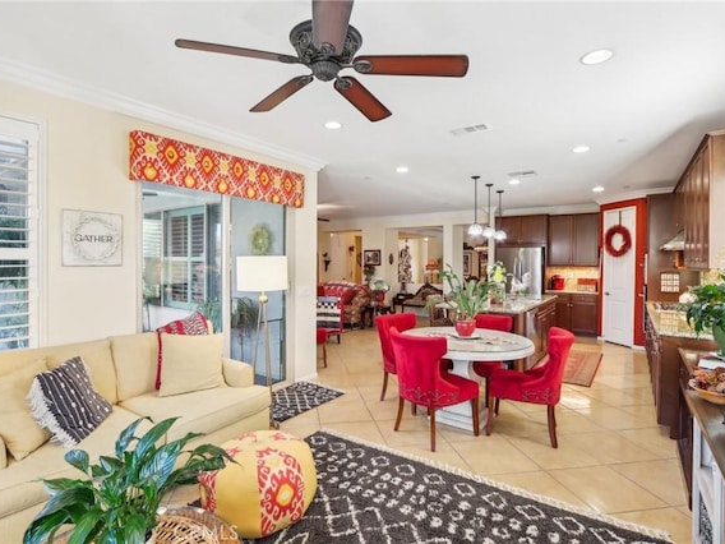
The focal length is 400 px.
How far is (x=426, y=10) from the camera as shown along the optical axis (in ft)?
6.43

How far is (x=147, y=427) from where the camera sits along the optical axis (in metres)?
2.42

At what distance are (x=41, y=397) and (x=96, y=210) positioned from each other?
1.41 m

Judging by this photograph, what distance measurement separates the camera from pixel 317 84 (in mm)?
2733

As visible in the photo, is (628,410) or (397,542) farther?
(628,410)

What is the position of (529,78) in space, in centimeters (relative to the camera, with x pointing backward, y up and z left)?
(-269, 128, -110)

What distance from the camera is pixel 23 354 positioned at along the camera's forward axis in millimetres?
2437

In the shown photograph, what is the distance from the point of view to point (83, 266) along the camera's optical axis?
9.41 feet

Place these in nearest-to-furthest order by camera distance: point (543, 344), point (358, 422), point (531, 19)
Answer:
point (531, 19), point (358, 422), point (543, 344)

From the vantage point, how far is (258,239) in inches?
173

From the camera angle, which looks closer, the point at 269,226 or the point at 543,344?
the point at 269,226

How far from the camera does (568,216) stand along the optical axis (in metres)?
8.22

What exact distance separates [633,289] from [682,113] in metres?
4.48

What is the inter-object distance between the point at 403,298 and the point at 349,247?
3.29m

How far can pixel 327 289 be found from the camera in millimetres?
8604

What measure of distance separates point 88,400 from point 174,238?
1692 mm

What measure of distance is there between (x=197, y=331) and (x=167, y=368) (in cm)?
39

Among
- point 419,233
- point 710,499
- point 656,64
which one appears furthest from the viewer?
point 419,233

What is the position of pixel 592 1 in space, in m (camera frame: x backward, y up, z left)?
(-1.90, 1.25, -1.07)

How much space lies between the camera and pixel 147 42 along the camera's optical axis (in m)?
2.23

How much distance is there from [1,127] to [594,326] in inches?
350

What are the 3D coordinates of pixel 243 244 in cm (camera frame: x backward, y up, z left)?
(-421, 29, 127)

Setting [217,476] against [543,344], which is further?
[543,344]
